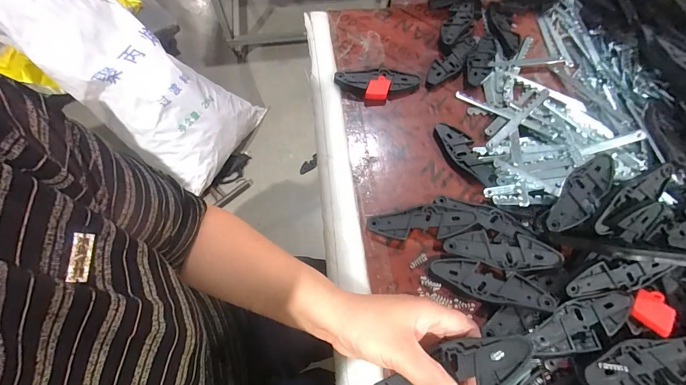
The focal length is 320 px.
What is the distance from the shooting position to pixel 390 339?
0.247 m

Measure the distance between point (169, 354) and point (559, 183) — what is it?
17.14 inches

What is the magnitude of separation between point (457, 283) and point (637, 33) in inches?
19.32

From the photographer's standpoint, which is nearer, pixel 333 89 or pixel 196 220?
pixel 196 220

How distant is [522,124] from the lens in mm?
452

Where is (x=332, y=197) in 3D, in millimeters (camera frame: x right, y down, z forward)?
(-13, 7, 402)

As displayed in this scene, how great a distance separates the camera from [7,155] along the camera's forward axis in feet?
0.522

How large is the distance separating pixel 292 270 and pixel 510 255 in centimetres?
24.4

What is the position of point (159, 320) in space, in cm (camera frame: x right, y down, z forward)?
(-12.1, 8.4, 21.4)

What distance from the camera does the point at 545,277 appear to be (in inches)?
14.25

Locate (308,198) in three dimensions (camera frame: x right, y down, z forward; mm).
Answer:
(-121, 22, 1147)

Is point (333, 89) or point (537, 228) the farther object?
point (333, 89)

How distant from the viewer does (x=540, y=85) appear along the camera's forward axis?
48.8 centimetres

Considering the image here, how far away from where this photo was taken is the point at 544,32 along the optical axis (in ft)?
1.809

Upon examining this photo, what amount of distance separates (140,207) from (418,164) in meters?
0.319

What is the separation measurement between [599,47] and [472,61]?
0.215 meters

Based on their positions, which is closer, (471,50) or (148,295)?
(148,295)

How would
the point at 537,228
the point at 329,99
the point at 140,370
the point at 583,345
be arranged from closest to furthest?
the point at 140,370
the point at 583,345
the point at 537,228
the point at 329,99

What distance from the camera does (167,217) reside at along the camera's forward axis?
28.2 cm

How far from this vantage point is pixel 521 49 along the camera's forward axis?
520 mm

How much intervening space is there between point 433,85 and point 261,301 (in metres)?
0.383

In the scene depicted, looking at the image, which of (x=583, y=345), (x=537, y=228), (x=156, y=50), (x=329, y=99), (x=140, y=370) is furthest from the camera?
(x=156, y=50)

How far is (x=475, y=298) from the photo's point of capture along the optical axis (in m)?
0.346
